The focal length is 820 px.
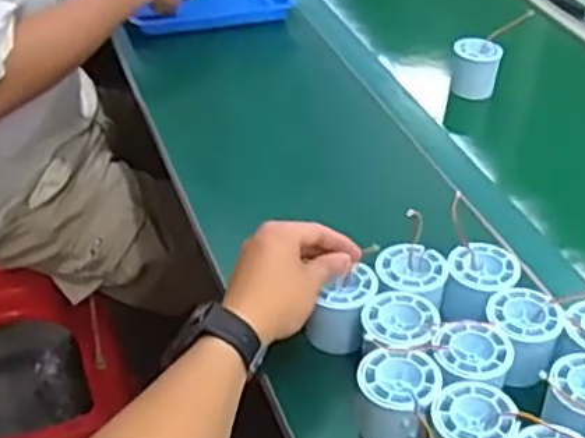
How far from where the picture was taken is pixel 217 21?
42.48 inches

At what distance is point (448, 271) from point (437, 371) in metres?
0.11

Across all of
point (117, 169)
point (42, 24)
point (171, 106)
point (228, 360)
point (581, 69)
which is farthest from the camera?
point (581, 69)

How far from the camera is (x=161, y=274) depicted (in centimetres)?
109.7

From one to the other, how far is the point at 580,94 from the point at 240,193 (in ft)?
3.75

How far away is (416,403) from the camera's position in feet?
1.72

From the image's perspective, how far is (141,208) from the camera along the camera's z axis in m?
1.09

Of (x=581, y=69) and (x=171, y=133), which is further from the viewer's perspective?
(x=581, y=69)

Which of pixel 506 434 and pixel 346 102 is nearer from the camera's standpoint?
pixel 506 434

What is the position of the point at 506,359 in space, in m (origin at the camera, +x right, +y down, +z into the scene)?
(0.147, 0.097, 0.554)

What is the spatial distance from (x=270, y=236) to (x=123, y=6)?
0.50 metres

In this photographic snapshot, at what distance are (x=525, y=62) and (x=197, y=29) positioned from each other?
1020mm

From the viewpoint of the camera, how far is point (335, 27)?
113.1 cm

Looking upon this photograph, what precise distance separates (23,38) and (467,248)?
51.9cm

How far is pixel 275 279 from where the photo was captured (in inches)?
21.94

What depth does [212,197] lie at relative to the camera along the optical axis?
92.9cm

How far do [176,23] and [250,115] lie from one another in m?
0.16

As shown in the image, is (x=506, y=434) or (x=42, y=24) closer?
(x=506, y=434)

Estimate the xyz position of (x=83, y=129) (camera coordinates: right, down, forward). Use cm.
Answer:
(-27.8, -11.8, 112.7)

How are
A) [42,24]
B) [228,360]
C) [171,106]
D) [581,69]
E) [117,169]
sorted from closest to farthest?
[228,360] < [42,24] < [171,106] < [117,169] < [581,69]

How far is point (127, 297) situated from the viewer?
1131 millimetres

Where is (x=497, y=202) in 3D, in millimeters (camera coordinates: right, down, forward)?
(218, -16, 863)

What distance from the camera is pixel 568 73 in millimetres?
1784
